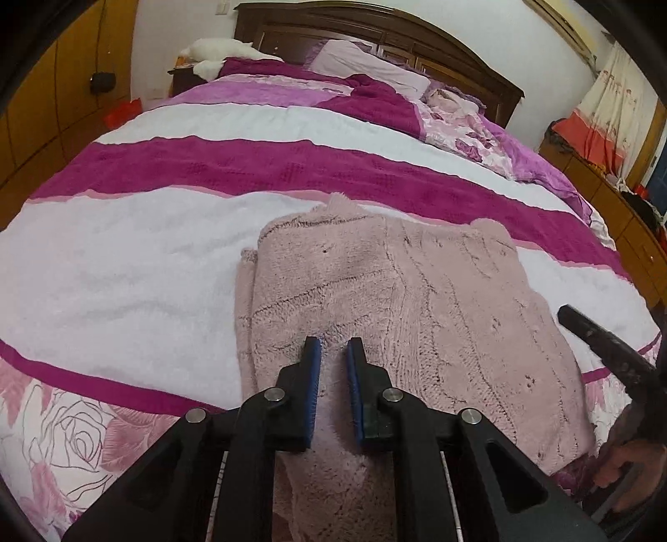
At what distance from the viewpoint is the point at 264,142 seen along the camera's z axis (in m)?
0.342

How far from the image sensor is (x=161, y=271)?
0.497 feet

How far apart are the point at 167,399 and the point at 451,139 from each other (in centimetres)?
71.3

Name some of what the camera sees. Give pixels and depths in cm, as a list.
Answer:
- striped bed cover (125, 267): 14.4 cm
- pink sweater (388, 317): 14.0 cm

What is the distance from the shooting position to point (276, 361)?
0.385ft

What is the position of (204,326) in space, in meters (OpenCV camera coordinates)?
(-0.076, 0.028, 0.137)

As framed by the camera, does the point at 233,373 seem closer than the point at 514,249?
Yes

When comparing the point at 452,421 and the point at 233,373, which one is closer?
the point at 452,421

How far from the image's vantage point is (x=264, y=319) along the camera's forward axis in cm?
13.0

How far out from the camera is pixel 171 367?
0.115m

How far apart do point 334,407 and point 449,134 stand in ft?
2.301

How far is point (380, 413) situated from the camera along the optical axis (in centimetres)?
7.5

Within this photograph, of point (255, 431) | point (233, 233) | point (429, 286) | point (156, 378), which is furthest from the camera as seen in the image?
point (233, 233)

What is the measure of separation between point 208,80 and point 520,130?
2.328 metres

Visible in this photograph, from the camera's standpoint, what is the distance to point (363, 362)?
10.3cm

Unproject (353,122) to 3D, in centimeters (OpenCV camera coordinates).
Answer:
(4.4, -34.0, 47.8)

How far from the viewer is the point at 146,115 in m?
0.407

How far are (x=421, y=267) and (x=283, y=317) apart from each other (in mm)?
105
